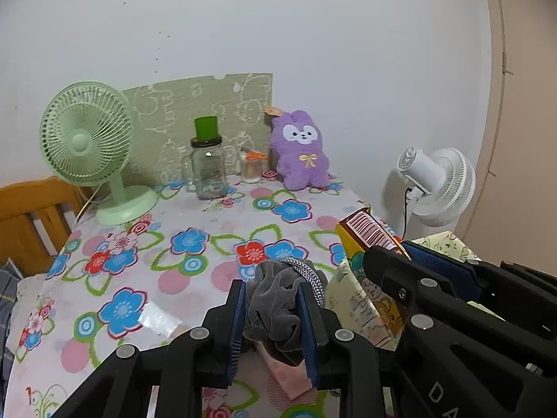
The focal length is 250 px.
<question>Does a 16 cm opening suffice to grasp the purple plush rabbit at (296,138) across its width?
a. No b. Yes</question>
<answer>b. Yes</answer>
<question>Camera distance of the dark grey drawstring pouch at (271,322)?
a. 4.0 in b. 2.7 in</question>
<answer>a. 4.0 in</answer>
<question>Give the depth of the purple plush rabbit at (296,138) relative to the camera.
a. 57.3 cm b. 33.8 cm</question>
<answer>a. 57.3 cm</answer>
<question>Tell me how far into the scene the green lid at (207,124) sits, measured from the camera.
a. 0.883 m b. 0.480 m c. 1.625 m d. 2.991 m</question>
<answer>b. 0.480 m</answer>
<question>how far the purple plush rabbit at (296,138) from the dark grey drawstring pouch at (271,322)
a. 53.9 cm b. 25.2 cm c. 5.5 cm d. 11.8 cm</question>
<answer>a. 53.9 cm</answer>
